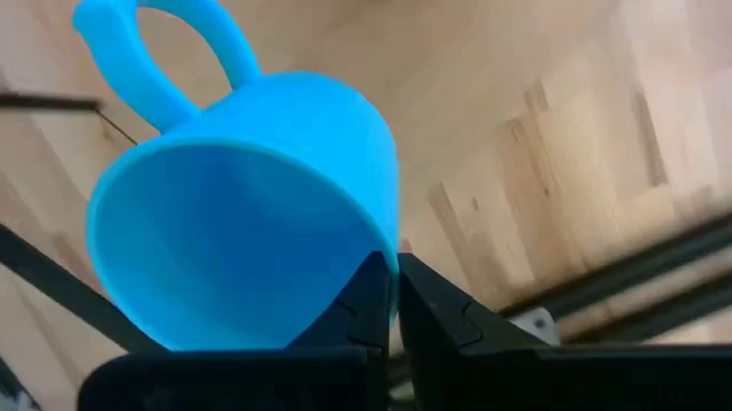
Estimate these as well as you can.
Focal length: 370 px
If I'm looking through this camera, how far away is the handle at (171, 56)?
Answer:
232 mm, roughly.
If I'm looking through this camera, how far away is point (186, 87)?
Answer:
237 mm, roughly.
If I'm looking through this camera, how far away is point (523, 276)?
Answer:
321 mm, roughly.
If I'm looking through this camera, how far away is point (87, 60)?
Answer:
272 mm, roughly.
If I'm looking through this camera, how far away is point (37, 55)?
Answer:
270 mm, roughly.
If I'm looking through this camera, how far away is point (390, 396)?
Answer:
318 mm, roughly.
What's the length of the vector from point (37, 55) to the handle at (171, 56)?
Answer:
125 mm
